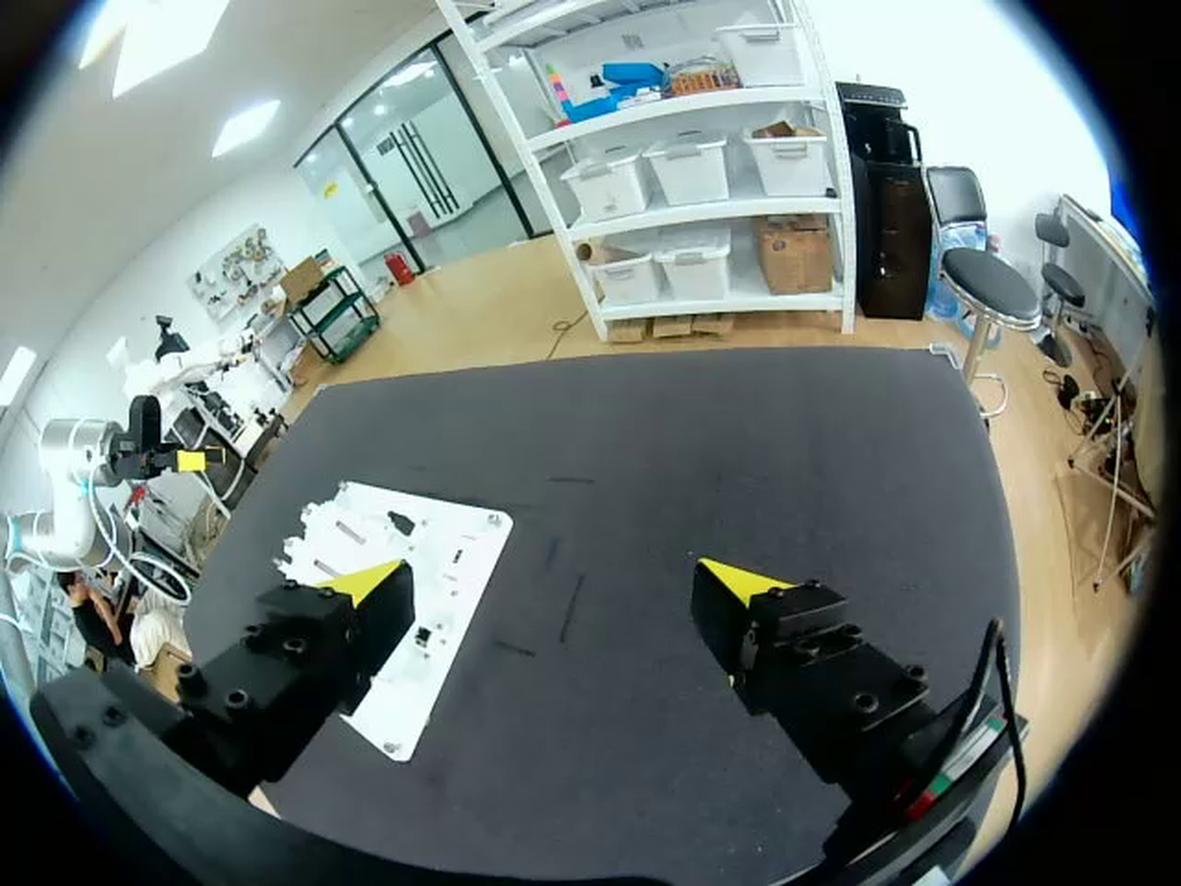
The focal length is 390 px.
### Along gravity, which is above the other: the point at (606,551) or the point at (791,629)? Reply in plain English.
It's the point at (791,629).

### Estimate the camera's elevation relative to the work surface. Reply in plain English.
It's 280 millimeters up.

